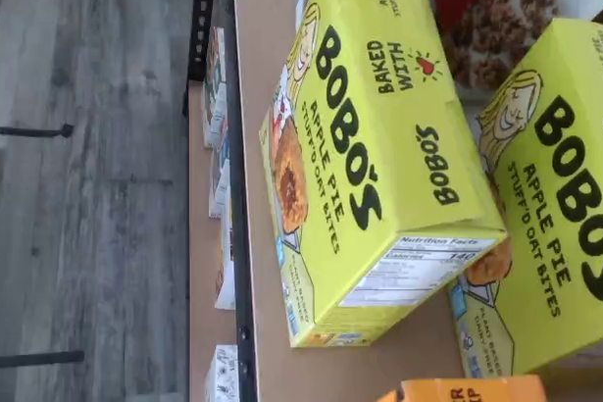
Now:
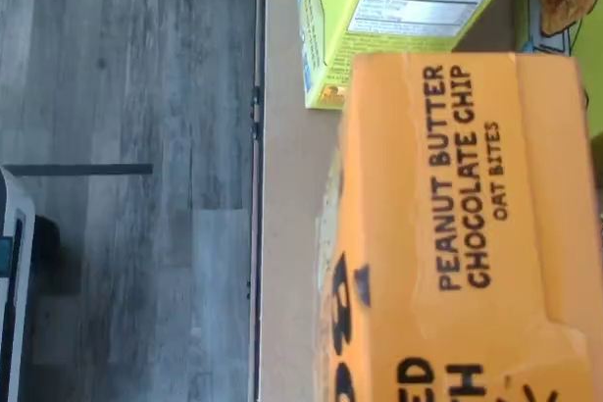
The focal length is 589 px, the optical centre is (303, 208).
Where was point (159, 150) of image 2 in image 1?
[91, 336]
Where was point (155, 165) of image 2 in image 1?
[86, 351]
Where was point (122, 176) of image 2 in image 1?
[51, 365]
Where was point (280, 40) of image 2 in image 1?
[265, 289]
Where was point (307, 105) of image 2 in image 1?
[292, 345]
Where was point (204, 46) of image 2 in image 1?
[138, 231]
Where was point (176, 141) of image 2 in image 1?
[110, 325]
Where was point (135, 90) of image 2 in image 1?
[68, 276]
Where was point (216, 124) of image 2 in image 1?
[150, 305]
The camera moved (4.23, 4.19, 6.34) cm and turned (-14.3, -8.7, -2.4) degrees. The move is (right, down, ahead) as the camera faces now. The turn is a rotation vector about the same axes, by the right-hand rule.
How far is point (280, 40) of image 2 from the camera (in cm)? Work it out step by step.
Same point in image 1: (265, 289)
Lens distortion: small
With the camera's turn undone = (265, 289) rotated by (14.3, 8.7, 2.4) degrees = (355, 141)
Shift in y = 141 - 40 = 101 px
Pixels from centre = 141 - 208 = -67 px
Depth = (focal length · move down - pixels from centre · move ahead) / shift = (589 · 4.19 - (-67) · 6.34) / 101 = (2467.91 - (-424.78)) / 101 = 2892.69 / 101 = 28.6 cm
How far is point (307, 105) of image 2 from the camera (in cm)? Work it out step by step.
Same point in image 1: (292, 345)
Lens distortion: small
With the camera's turn undone = (292, 345) rotated by (14.3, 8.7, 2.4) degrees = (379, 197)
Shift in y = 197 - 105 = 92 px
Pixels from centre = 197 - 208 = -11 px
Depth = (focal length · move down - pixels from centre · move ahead) / shift = (589 · 4.19 - (-11) · 6.34) / 92 = (2467.91 - (-69.74)) / 92 = 2537.65 / 92 = 27.6 cm
